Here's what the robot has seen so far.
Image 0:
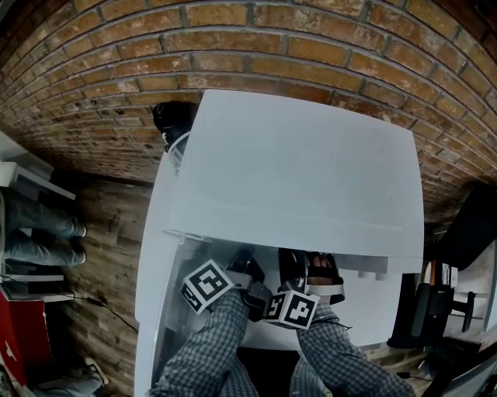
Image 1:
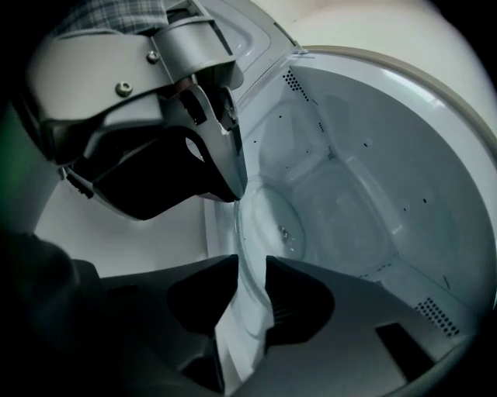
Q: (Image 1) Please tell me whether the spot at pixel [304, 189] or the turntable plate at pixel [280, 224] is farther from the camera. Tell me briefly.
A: Probably the spot at pixel [304, 189].
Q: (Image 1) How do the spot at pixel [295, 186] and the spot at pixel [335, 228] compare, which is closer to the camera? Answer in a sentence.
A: That's the spot at pixel [335, 228].
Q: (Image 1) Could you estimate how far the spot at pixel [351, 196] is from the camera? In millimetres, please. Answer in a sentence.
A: The depth is 226 millimeters.
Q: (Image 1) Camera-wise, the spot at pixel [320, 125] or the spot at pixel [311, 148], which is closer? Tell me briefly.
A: Should be the spot at pixel [320, 125].
